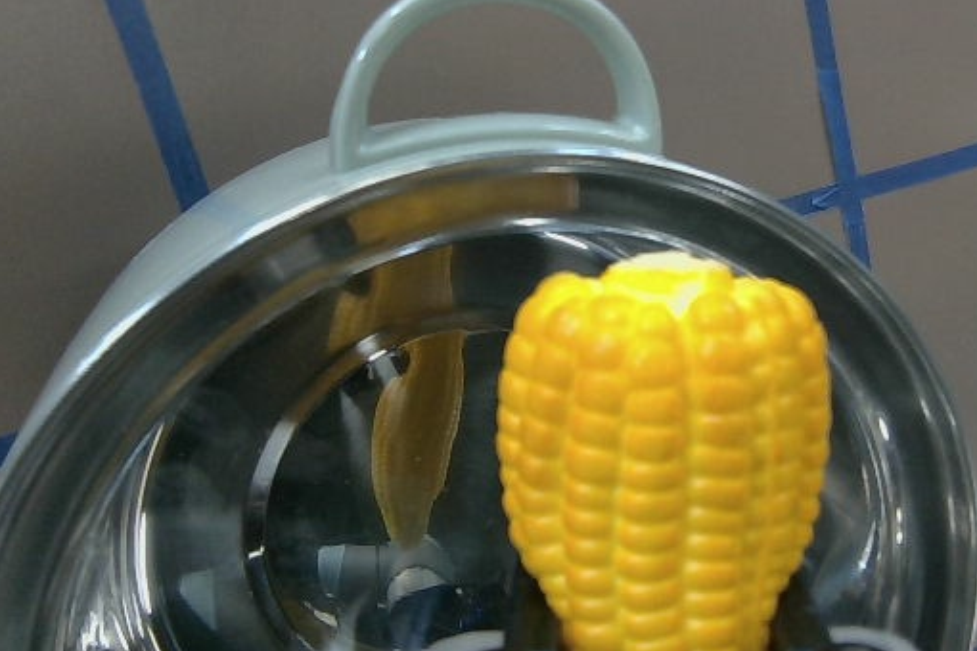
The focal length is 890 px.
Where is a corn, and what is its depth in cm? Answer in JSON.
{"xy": [665, 381], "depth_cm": 11.8}
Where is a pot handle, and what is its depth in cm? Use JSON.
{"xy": [355, 146], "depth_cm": 19.4}
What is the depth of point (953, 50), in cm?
37.0
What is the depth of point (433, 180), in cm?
17.6
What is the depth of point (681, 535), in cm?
12.1
